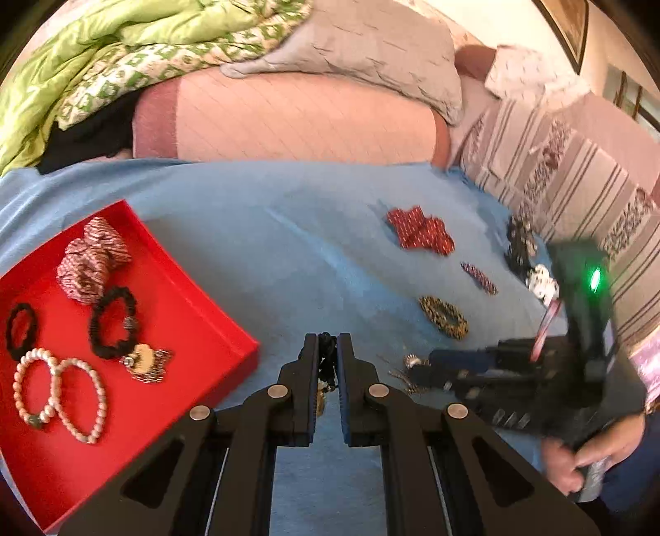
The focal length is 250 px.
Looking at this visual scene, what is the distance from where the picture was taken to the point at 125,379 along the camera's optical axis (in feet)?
0.416

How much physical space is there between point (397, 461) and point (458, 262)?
33.8 centimetres

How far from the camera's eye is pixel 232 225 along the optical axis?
0.273 metres

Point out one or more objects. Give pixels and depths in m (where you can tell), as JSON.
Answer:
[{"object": "black cord", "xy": [327, 359]}, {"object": "red tray", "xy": [198, 297], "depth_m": 0.171}]

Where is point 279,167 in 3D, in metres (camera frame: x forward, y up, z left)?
(0.412, 0.191, 0.086)

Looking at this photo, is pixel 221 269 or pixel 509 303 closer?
pixel 221 269

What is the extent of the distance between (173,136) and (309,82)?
0.286 metres

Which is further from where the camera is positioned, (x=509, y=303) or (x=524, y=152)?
(x=524, y=152)

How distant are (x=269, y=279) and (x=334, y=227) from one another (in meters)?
0.121

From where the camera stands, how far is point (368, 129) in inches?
19.79

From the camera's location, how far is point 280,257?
0.837 feet

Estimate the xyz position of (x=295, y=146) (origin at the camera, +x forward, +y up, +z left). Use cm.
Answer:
(46.4, 26.0, 6.5)

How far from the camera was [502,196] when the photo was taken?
1.824 ft

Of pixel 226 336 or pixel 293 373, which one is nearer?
pixel 293 373

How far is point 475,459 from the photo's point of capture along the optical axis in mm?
45

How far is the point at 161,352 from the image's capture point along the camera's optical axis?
5.95 inches

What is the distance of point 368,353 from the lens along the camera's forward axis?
20.3cm

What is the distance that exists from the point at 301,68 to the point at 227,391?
54.1cm
